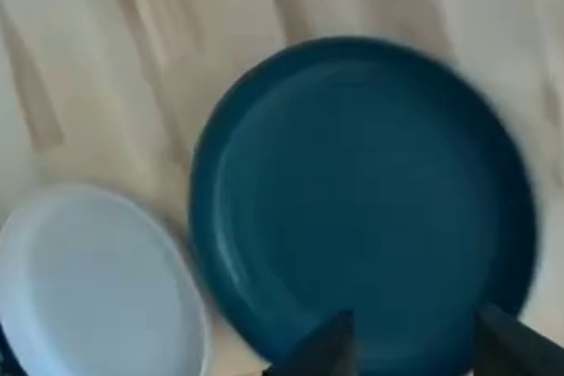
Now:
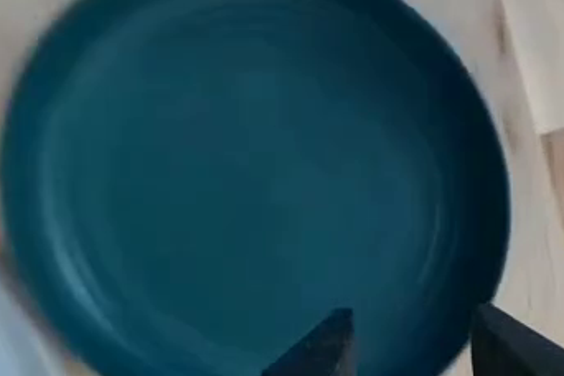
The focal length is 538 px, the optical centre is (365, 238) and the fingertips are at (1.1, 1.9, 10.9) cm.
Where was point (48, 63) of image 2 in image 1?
[229, 110]
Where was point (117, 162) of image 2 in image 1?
[266, 180]
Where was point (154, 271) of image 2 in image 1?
[282, 261]
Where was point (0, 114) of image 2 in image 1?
[197, 142]
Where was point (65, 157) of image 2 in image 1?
[232, 172]
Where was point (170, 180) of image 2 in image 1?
[300, 197]
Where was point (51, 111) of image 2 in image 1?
[228, 141]
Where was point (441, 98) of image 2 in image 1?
[486, 149]
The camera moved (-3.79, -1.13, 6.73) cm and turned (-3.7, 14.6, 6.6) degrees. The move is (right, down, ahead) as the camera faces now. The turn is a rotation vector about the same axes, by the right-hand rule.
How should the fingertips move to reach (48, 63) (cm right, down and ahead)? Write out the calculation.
Match in image 1: (229, 110)
Lens distortion: small, but there's too little parallax to triangulate reliably
Depth ≈ 19.3 cm
Right of the camera ≈ -11.5 cm
Down from the camera ≈ -6.4 cm
From the fingertips = (right, down, depth) - fingertips = (-11.5, -6.4, 19.3) - (1.1, 1.9, 10.9) = (-12.6, -8.3, 8.4) cm
Between the fingers? no
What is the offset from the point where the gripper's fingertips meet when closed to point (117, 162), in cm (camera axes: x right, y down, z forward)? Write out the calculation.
Match in image 1: (266, 180)
Lens distortion: small, but there's too little parallax to triangulate reliably
Depth ≈ 22.1 cm
Right of the camera = (x - centre x) · depth / focal length = (117 - 365) · 22.1 / 538 = -10.2 cm
Down from the camera = (y - centre y) · depth / focal length = (162 - 238) · 22.1 / 538 = -3.1 cm
From the fingertips = (right, down, depth) - fingertips = (-10.2, -3.1, 22.1) - (1.1, 1.9, 10.9) = (-11.3, -5.0, 11.2) cm
Between the fingers? no
